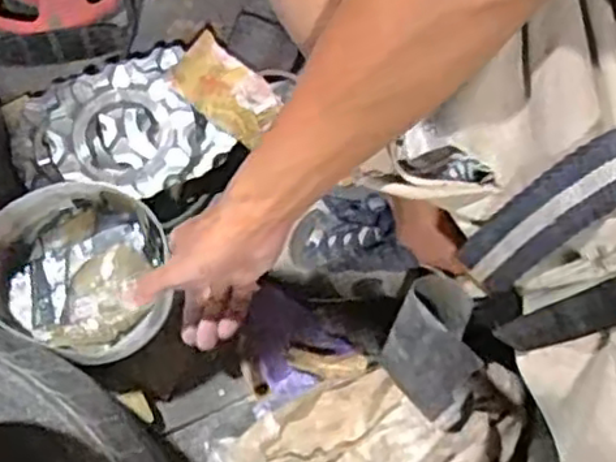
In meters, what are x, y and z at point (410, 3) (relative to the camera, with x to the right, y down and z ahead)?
(0.054, -0.121, 0.427)

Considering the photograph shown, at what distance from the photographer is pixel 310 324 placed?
0.733 metres

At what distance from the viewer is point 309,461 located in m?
0.680

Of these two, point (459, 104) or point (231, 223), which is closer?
point (459, 104)

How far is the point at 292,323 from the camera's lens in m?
0.731

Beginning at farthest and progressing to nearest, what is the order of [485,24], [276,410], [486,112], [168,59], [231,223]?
[168,59], [276,410], [231,223], [486,112], [485,24]

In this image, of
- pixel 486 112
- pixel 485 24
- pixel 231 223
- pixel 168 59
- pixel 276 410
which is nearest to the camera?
pixel 485 24

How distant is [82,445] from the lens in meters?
0.536

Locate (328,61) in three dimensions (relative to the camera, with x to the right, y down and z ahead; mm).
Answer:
(12, -100, 471)

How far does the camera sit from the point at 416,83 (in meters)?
0.463

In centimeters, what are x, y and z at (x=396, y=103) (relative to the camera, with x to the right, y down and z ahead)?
(5.2, -7.5, 47.5)

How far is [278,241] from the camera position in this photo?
578mm

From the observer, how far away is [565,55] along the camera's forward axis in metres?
0.442

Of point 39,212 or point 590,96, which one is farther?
point 39,212

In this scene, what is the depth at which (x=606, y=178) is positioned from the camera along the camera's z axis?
0.414m

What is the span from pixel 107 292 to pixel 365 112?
12.93 inches

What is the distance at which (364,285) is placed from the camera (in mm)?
694

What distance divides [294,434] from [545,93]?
0.357 meters

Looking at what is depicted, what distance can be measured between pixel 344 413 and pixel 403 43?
0.354 m

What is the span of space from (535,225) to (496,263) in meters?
0.060

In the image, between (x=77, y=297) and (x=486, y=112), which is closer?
(x=486, y=112)

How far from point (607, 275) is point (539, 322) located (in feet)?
0.211

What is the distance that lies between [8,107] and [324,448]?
1.454ft
